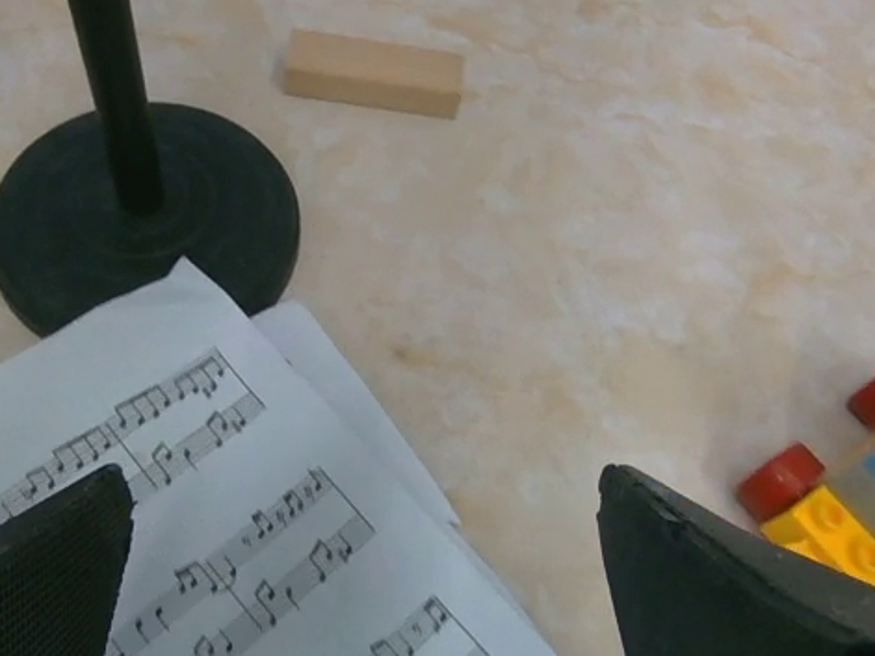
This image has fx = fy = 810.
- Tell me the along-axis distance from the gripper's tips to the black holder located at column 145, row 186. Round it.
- 15 cm
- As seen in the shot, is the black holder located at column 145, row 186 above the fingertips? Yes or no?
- yes
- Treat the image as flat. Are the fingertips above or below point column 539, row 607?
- above
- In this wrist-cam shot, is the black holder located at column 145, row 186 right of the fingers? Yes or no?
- no
